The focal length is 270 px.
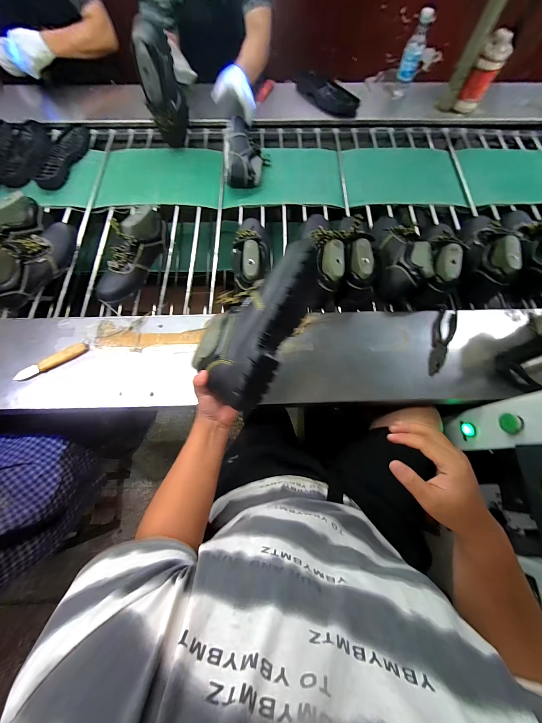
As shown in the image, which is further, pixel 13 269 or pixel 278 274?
pixel 13 269

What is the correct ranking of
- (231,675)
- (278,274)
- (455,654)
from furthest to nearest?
(278,274) → (455,654) → (231,675)

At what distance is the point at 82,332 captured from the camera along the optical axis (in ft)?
2.258

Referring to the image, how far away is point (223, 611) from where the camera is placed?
19.7cm

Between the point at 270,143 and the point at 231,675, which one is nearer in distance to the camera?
the point at 231,675

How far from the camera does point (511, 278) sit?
68.4 cm

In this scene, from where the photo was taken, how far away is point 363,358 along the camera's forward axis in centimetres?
67.0

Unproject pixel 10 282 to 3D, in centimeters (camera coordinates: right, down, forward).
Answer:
(-70.2, -21.4, 71.5)

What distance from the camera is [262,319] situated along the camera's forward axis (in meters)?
0.385

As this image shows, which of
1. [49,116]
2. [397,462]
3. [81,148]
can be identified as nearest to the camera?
[397,462]

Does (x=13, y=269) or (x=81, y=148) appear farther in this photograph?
(x=81, y=148)

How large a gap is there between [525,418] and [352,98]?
128.3 cm

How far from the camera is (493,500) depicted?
31.40 inches

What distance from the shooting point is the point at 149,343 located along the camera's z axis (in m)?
0.670

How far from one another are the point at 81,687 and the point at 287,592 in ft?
0.463

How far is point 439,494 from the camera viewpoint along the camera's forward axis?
29.2 cm

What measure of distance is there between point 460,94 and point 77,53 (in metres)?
1.554

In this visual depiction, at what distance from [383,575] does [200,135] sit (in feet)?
4.664

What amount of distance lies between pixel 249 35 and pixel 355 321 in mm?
1212

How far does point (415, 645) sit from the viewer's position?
0.674ft

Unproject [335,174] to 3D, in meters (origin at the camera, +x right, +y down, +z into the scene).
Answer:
(0.235, -0.682, 0.965)

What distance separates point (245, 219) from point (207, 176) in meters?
0.243

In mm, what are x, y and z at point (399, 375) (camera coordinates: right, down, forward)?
(325, 35, 669)
